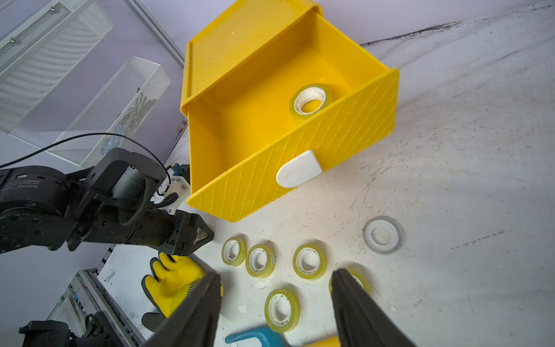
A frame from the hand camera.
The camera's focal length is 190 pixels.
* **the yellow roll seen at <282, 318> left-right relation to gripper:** Right.
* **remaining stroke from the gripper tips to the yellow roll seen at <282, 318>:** 9.8 centimeters.
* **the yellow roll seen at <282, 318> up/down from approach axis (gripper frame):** Down 21.5 centimeters.
